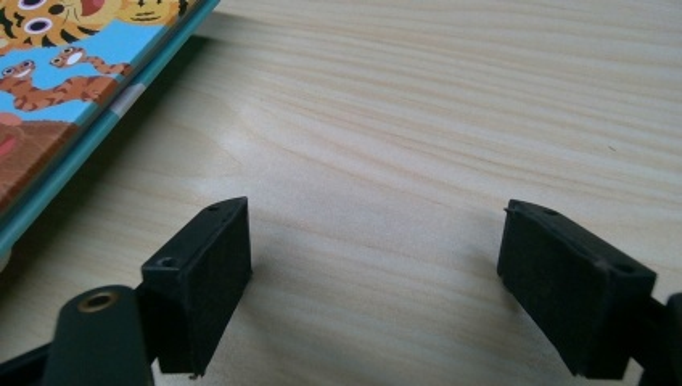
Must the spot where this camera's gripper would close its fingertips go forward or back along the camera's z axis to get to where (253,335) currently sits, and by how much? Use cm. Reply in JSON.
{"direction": "back", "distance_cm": 1.8}

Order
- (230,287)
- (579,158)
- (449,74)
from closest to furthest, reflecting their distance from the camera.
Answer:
(230,287), (579,158), (449,74)

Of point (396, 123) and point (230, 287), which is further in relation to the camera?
point (396, 123)

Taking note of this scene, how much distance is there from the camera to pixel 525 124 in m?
0.131

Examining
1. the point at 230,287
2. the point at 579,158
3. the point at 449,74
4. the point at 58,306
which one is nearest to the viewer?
the point at 230,287

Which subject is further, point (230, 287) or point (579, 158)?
point (579, 158)

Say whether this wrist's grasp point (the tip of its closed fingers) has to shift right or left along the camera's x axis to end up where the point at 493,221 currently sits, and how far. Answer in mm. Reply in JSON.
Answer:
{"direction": "right", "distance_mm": 40}

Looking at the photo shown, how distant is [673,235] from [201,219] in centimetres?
13.8

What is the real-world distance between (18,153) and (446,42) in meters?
0.155

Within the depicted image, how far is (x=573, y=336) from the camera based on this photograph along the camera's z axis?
66 millimetres

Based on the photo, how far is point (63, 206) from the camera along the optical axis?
0.374 ft

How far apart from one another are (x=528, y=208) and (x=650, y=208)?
6.6 cm

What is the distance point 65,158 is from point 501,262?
0.405 feet

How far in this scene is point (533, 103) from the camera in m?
0.137

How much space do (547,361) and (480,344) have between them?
18mm

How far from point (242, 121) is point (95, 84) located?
0.154 ft

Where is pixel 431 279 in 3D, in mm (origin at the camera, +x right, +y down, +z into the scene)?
(27, 25, 102)

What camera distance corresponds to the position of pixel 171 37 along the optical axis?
118 mm

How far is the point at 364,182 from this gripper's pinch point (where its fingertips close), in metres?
0.012

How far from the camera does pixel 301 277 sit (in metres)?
0.102

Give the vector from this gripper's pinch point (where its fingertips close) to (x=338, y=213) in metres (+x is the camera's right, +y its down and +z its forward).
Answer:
(-0.009, 0.000, 0.001)

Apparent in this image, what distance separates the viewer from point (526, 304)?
0.081 metres

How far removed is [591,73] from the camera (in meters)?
0.145

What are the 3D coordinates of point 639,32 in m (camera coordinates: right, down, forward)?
(0.136, -0.073, 0.158)

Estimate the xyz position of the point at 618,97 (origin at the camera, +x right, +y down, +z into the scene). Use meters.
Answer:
(0.111, -0.038, 0.138)

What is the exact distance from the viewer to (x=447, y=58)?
149 millimetres

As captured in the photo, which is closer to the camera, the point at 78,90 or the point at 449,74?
the point at 78,90
